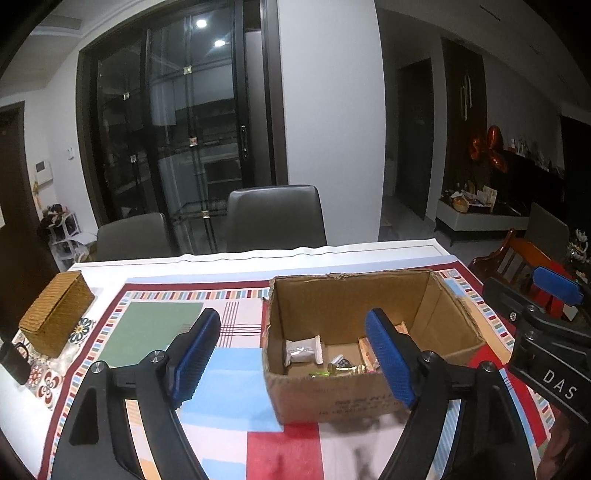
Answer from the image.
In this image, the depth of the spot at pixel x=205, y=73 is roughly 99 centimeters.
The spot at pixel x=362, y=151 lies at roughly 119 centimeters from the camera.
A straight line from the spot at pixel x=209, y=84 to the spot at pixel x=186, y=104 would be 19 centimeters long.
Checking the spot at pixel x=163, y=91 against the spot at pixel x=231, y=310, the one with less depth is the spot at pixel x=231, y=310.
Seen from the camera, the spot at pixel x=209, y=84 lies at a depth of 103 centimeters.
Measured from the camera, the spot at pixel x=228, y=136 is 123 centimeters away.
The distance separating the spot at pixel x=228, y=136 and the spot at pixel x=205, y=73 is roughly 47 centimeters.
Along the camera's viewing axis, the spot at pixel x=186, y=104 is 109 centimeters out.
